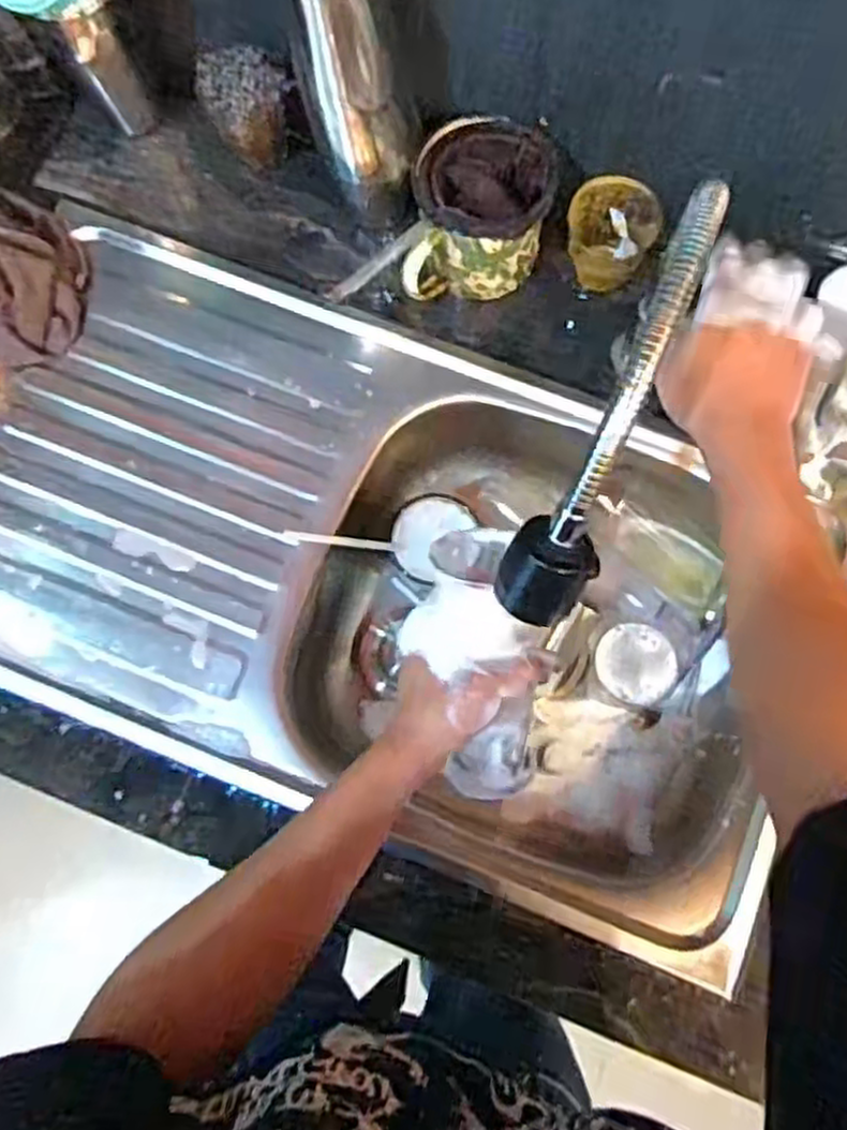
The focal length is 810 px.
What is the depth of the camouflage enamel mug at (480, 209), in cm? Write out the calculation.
Edge pixels: (480, 116), (480, 302)
Physical span ≈ 14.9 cm
Apparent span = 302 - 116 = 186 px
Distance from the camera = focal length * physical span / apparent span = 810 * 14.9 / 186 = 64.9 cm
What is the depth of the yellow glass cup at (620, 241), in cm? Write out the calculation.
Edge pixels: (607, 174), (607, 294)
Physical span ≈ 9.8 cm
Apparent span = 294 - 174 = 120 px
Distance from the camera = focal length * physical span / apparent span = 810 * 9.8 / 120 = 66.2 cm
